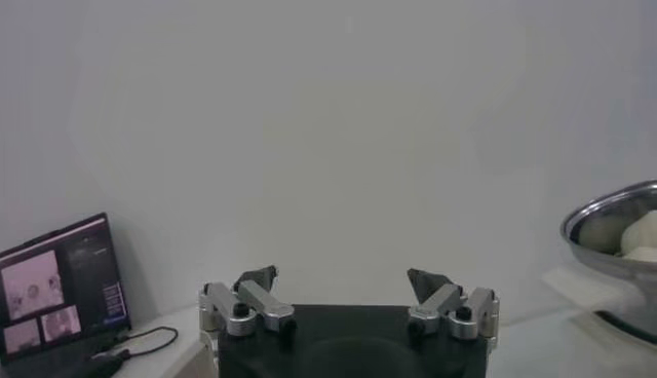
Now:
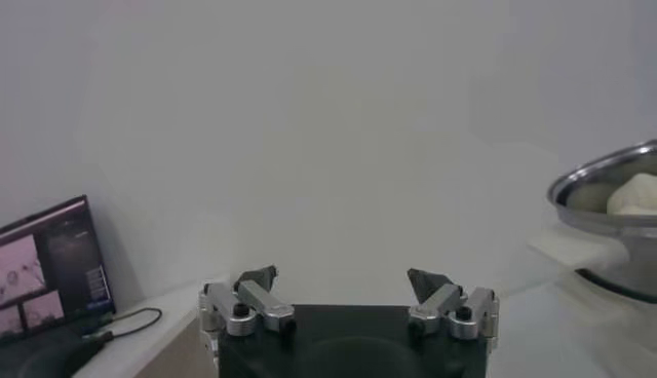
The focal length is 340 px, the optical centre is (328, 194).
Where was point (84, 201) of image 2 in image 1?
[104, 219]
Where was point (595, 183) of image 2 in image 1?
[610, 215]
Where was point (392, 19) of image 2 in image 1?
[407, 49]
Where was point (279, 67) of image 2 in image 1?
[296, 93]
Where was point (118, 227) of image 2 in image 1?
[136, 244]
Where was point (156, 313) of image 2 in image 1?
[172, 333]
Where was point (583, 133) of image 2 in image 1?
[596, 162]
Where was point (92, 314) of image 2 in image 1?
[108, 330]
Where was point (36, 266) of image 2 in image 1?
[56, 281]
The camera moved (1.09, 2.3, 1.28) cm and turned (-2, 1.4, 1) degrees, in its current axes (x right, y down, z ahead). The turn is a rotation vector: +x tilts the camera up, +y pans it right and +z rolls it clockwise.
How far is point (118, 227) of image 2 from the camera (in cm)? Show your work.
Match in image 1: (136, 244)
Lens distortion: small
Corrected for the turn = (136, 244) rotated by (2, -1.4, -1) degrees = (127, 236)
Parallax in x = 127 − 118 = 9 px, too small to triangulate
Estimated depth ≈ 75.3 cm
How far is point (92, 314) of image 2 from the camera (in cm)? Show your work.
Match in image 1: (108, 330)
Lens distortion: small
Corrected for the turn = (108, 330) rotated by (2, -1.4, -1) degrees = (101, 322)
Parallax in x = 101 − 92 = 9 px, too small to triangulate
Estimated depth ≈ 71.4 cm
